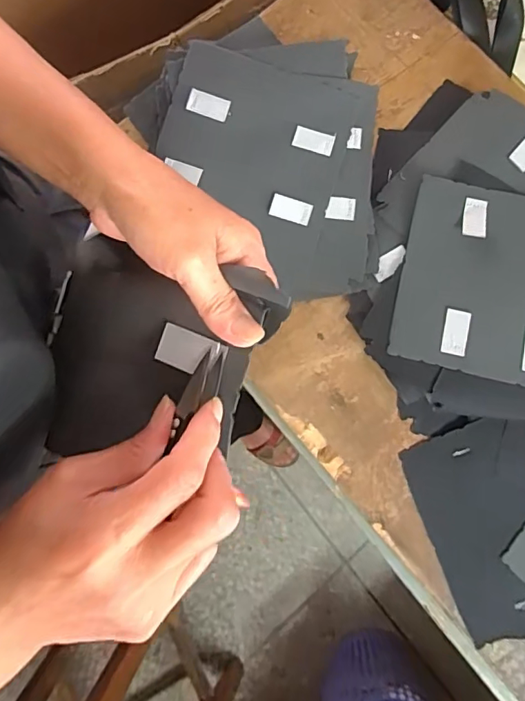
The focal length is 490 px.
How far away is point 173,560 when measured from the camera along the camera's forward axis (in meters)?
0.22

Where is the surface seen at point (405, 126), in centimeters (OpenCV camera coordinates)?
(14.1, -22.1, 42.8)

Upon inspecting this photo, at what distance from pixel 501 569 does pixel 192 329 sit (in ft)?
1.20

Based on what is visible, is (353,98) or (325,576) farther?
(325,576)

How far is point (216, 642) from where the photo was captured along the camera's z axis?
52.23 inches

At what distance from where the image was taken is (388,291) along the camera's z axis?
1.397ft

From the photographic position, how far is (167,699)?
1.36 meters

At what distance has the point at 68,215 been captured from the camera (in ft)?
1.29

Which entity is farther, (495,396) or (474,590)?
(474,590)

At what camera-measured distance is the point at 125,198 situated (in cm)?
22.0

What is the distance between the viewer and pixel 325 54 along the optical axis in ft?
1.28

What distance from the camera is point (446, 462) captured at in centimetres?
45.4

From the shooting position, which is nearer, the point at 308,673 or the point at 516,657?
the point at 516,657

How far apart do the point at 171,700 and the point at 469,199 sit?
134.7cm

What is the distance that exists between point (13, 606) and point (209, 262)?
150mm

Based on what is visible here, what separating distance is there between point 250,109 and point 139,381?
27.6 centimetres

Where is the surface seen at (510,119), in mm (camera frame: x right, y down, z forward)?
(232, -214, 391)

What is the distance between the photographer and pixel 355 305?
1.467 ft

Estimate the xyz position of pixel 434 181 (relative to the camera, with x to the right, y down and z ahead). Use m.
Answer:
(0.155, -0.153, 0.401)

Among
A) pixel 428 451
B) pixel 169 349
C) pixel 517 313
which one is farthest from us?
pixel 428 451

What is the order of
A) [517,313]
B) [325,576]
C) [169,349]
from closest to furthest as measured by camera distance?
1. [169,349]
2. [517,313]
3. [325,576]

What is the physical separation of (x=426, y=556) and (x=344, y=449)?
0.366ft

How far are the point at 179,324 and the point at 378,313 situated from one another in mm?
220
